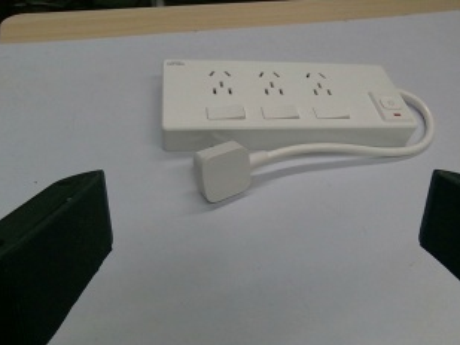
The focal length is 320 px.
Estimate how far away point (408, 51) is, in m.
0.390
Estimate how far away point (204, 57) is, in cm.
33.1
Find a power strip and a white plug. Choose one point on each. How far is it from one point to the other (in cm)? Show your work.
Power strip: at (264, 104), depth ≈ 26.4 cm
White plug: at (221, 161), depth ≈ 21.3 cm
Offset in the image plane ≈ 5.8 cm
Depth offset = 26.4 − 21.3 = 5.1 cm
Total distance = √(offset in the image plane² + depth offset²) = √(5.8² + 5.1²) = 7.7 cm
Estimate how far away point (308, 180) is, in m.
0.254
